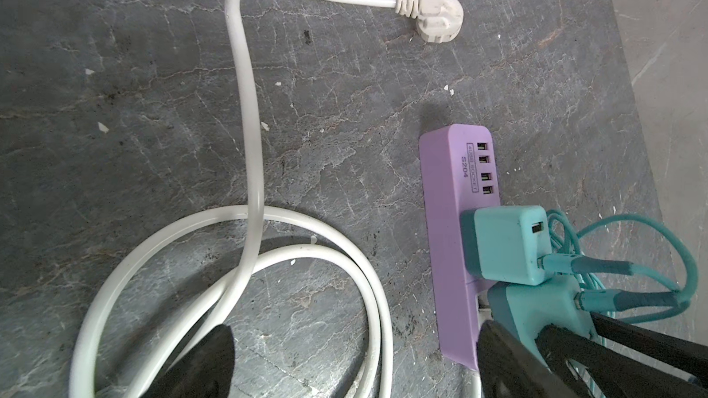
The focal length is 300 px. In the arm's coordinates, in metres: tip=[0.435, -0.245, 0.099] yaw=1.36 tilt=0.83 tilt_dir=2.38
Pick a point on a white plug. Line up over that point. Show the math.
White plug: at (430, 5)
Going straight down, the gripper lands at: (280, 302)
Offset right in the image: about 0.085 m
Offset up in the image: about 0.182 m
Image right, in the arm's axes = (cos(yaw), sin(yaw)) = (cos(1.36), sin(1.36)) = (0.209, 0.978)
Image up, in the arm's axes = (-sin(yaw), cos(yaw)) = (-0.978, 0.209)
Move = offset right * image right + offset up * image up = 0.085 * (0.209, 0.978) + 0.182 * (-0.978, 0.209) = (-0.160, 0.121) m
Target = tip + move = (0.435, -0.245) + (-0.160, 0.121) = (0.275, -0.124) m
Distance to move = sqrt((-0.160)^2 + 0.121^2) = 0.201 m
Lined up already (within 0.02 m)? 0.201 >= 0.02, so no
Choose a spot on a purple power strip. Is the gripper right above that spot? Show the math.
Purple power strip: at (457, 149)
Going straight down, the gripper lands at: (280, 302)
Offset right in the image: about 0.111 m
Offset up in the image: about 0.089 m
Image right, in the arm's axes = (cos(yaw), sin(yaw)) = (cos(1.36), sin(1.36)) = (0.209, 0.978)
Image up, in the arm's axes = (-sin(yaw), cos(yaw)) = (-0.978, 0.209)
Move = offset right * image right + offset up * image up = 0.111 * (0.209, 0.978) + 0.089 * (-0.978, 0.209) = (-0.064, 0.127) m
Target = tip + move = (0.435, -0.245) + (-0.064, 0.127) = (0.371, -0.118) m
Distance to move = sqrt((-0.064)^2 + 0.127^2) = 0.142 m
Lined up (within 0.02 m)? 0.142 >= 0.02, so no
